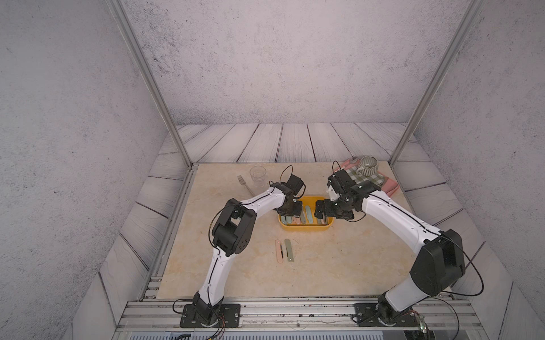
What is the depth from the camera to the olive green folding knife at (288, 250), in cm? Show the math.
Actual span ≈ 9.8 cm
Opposite edges: (286, 238), (291, 261)
Span in the image = √((291 - 286)² + (261 - 238)²) = 24 px
Focal length ≈ 210 px
Depth = focal length · actual span / span in the image = 210 · 9.8 / 24 = 85.8 cm
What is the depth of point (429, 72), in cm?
89.0
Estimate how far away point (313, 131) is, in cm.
111.9
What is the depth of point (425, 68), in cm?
87.8
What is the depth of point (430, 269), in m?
0.43
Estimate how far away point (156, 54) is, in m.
0.84
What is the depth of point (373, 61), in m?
0.86
